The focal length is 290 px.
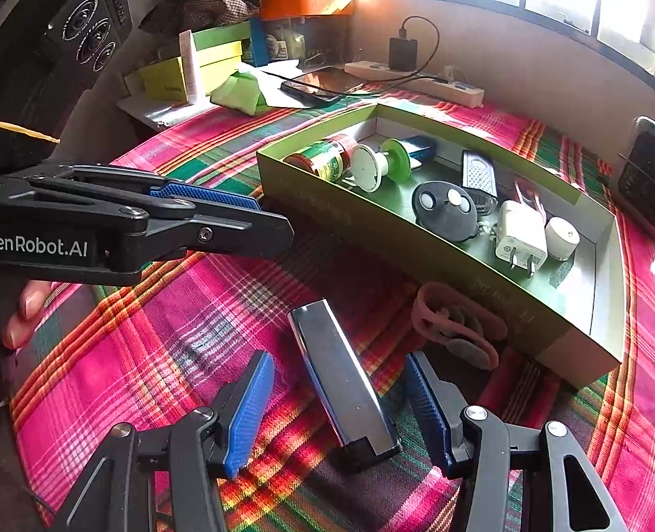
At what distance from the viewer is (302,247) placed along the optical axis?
0.170 metres

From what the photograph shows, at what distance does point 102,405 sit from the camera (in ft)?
0.344

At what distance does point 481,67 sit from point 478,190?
45.2 cm

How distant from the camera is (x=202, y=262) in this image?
0.546 feet

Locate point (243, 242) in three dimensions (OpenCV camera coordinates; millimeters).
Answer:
(-31, -9, 105)

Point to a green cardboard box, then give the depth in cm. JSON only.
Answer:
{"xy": [337, 208], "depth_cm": 15.7}

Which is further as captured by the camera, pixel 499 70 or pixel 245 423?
pixel 499 70

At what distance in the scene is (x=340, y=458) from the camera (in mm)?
96

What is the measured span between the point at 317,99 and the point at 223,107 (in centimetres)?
15.1

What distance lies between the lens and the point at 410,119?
237mm

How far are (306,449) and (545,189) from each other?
244mm

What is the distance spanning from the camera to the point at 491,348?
4.20 inches

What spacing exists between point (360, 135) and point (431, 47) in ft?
1.386

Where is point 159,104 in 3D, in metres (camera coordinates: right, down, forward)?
(-0.365, -0.355, 0.481)

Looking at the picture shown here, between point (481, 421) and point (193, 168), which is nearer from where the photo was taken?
point (481, 421)

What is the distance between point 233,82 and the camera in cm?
30.8

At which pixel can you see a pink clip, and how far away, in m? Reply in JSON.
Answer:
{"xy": [455, 330], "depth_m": 0.114}

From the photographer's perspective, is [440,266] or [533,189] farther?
[533,189]

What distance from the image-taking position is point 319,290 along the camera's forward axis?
0.150 meters
